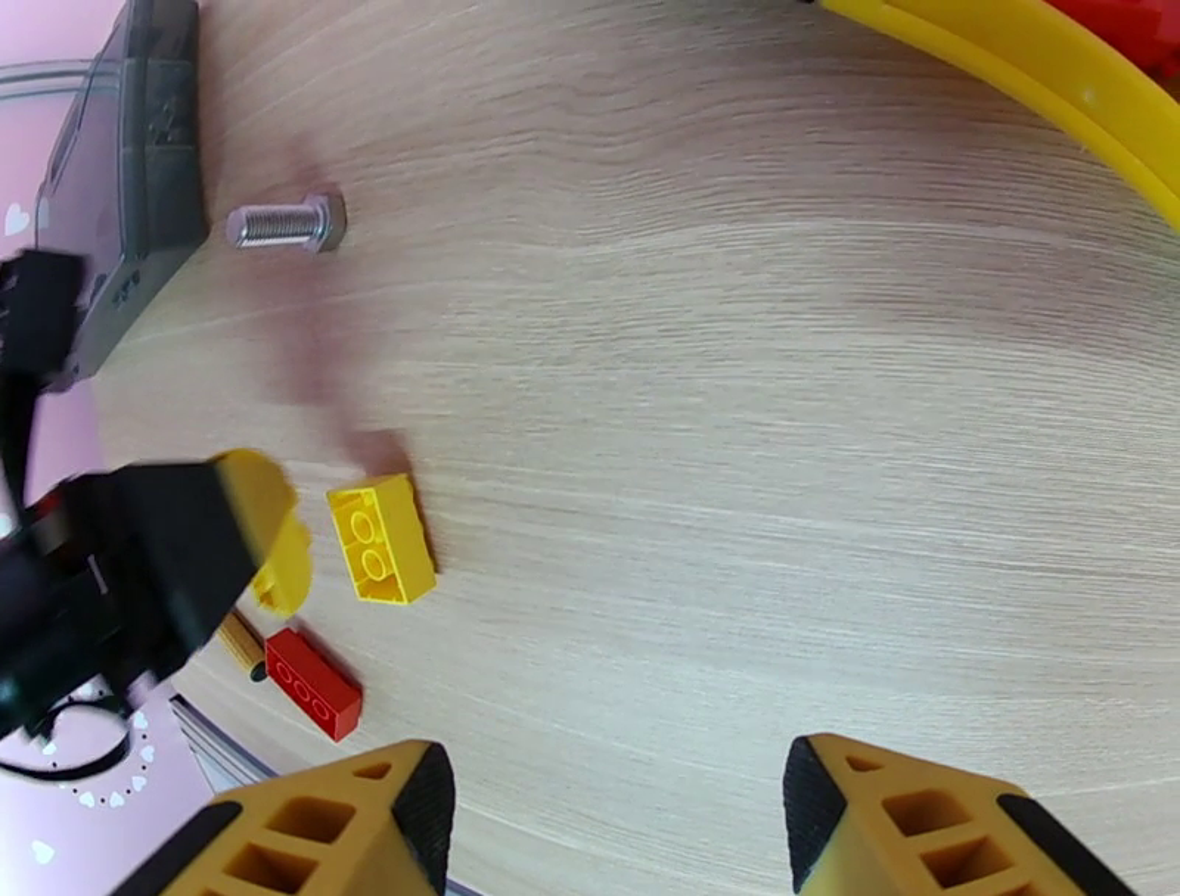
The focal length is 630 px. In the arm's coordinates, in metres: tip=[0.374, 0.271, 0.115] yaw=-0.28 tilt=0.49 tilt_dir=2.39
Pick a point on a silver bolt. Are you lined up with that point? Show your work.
Silver bolt: at (313, 226)
Where the gripper would land: (768, 543)
Gap right in the picture: about -0.173 m
Gap up in the picture: about 0.107 m
Picture right, in the arm's axes = (cos(yaw), sin(yaw)) = (cos(-0.28), sin(-0.28)) = (0.961, -0.276)
Picture up, in the arm's axes = (-sin(yaw), cos(yaw)) = (0.276, 0.961)
Move = gap right * picture right + gap up * picture up = -0.173 * (0.961, -0.276) + 0.107 * (0.276, 0.961) = (-0.137, 0.151) m
New position = tip + move = (0.374, 0.271) + (-0.137, 0.151) = (0.237, 0.422) m
Distance to move = sqrt((-0.137)^2 + 0.151^2) = 0.204 m
Lined up (within 0.02 m)? 0.204 >= 0.02, so no
